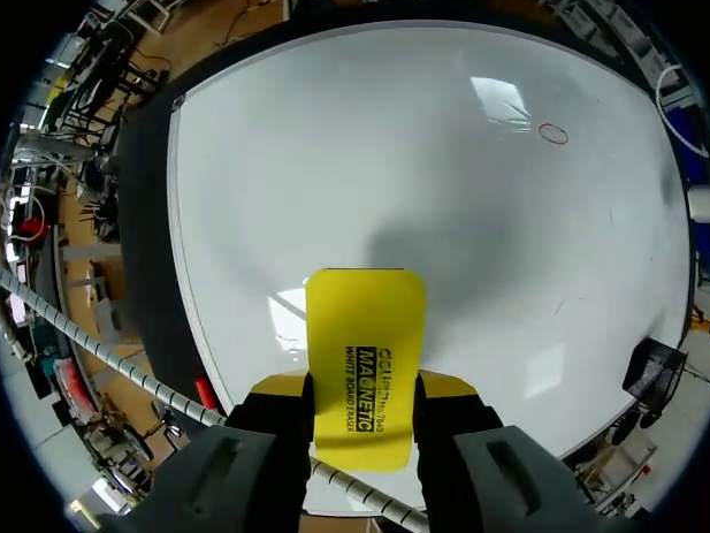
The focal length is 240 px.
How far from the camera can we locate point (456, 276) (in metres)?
0.168

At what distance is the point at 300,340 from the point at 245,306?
0.180 ft

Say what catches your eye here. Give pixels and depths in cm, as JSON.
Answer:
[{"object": "eraser", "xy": [368, 320], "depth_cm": 9.0}]

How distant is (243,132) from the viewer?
0.577 feet

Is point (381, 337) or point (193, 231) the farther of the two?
point (193, 231)

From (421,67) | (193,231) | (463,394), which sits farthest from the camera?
(193,231)

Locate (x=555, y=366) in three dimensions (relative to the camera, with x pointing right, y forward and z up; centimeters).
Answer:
(19.7, 16.3, -9.9)

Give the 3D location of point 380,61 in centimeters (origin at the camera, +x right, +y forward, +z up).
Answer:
(2.0, 15.8, 18.2)

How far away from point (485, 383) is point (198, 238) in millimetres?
287

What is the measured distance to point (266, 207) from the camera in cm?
17.9

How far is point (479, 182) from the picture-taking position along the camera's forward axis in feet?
0.525

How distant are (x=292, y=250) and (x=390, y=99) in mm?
145

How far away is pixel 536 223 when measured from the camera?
0.514 ft

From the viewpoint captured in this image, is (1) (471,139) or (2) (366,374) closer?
(2) (366,374)

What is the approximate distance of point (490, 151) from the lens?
0.512 ft

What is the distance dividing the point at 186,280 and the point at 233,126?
15.1 cm

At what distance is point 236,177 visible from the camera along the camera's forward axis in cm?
17.9

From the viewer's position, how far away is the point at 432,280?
170mm
